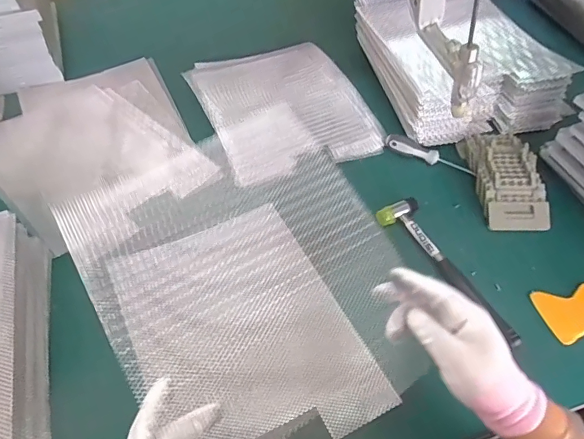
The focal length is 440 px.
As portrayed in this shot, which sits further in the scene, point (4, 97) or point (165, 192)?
point (4, 97)

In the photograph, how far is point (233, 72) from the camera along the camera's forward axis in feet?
2.833

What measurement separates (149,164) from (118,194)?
75 millimetres

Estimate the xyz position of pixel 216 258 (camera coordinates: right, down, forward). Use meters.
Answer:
(-0.073, 0.038, 0.425)

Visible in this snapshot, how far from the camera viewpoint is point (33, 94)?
0.815m

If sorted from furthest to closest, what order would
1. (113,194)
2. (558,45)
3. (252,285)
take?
(558,45)
(113,194)
(252,285)

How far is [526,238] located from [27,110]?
2.784 ft

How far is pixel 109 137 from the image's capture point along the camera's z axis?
0.751 metres

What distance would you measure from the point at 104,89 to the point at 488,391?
79.0 cm

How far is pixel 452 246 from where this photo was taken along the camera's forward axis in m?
0.624

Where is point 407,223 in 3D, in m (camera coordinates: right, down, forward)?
(0.165, 0.006, 0.631)

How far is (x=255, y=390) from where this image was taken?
17.01 inches

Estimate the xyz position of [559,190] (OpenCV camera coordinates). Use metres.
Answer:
(0.400, -0.044, 0.669)

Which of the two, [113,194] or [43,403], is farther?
[113,194]

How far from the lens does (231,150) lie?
0.708 meters

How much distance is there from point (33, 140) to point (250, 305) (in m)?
0.539

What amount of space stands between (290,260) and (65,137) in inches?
20.44

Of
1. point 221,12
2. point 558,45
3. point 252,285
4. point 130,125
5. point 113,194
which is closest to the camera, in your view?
point 252,285

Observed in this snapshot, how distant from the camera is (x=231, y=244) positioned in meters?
0.430

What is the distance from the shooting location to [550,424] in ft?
1.221

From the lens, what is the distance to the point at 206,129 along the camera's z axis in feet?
2.441

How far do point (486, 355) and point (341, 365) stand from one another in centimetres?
15.9
